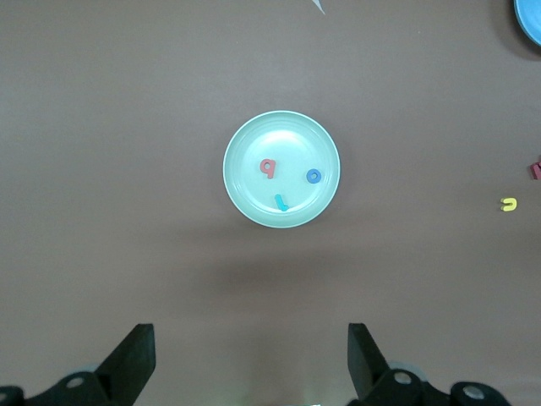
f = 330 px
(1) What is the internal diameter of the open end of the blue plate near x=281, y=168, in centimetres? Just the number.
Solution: 18.6
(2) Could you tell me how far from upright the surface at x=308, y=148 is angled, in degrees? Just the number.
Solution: 86
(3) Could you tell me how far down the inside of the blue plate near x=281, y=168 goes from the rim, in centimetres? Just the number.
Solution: 1.9
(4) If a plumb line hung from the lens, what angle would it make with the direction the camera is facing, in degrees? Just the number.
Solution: 10
